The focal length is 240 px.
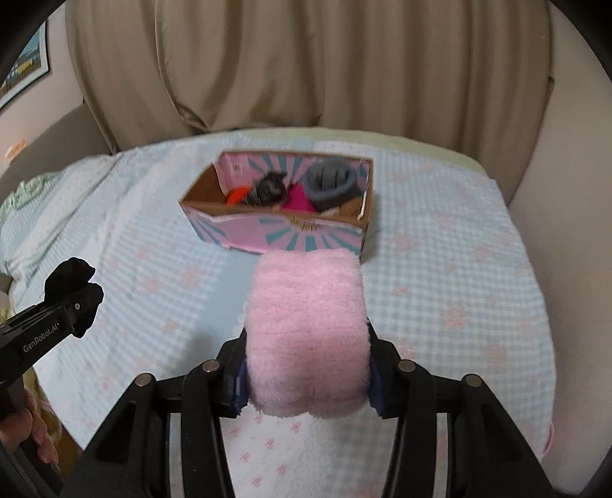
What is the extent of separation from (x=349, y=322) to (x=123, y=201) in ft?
2.65

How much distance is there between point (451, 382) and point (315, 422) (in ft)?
0.77

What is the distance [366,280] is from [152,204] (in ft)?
1.89

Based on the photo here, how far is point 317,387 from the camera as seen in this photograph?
79 millimetres

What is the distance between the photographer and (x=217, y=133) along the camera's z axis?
0.78m

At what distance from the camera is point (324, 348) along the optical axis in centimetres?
8.5

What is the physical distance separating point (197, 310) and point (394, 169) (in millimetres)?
531

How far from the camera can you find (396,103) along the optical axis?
0.61 metres

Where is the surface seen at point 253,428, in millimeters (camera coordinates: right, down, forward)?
(-67, 211, 238)

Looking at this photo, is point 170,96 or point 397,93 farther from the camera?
point 170,96

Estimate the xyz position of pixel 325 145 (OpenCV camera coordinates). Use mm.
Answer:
(55, -324, 604)

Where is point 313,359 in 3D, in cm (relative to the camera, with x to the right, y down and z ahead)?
(0.3, 3.7, 8.4)

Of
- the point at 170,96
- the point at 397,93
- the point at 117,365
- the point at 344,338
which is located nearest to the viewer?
the point at 344,338

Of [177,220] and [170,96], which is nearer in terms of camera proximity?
[177,220]

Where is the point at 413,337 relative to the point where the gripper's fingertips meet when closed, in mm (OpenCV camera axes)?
(150, 70, 165)

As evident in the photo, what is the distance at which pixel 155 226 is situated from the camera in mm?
477

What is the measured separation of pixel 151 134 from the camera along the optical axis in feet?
2.86

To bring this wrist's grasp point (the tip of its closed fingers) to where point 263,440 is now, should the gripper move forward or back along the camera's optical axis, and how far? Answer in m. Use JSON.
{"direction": "forward", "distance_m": 0.098}

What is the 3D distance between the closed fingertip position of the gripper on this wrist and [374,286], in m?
0.24

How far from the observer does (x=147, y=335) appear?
31.9 cm

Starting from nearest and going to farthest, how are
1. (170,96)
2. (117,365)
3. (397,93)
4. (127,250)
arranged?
(117,365), (127,250), (397,93), (170,96)

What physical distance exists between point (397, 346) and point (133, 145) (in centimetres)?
147.4

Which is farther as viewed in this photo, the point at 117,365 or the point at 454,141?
the point at 454,141

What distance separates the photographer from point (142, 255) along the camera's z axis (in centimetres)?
42.7

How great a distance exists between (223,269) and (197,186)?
16.8 centimetres

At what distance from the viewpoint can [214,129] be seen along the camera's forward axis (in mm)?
792

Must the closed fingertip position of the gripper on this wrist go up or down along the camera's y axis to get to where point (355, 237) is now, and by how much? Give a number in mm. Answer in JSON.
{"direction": "up", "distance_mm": 69}
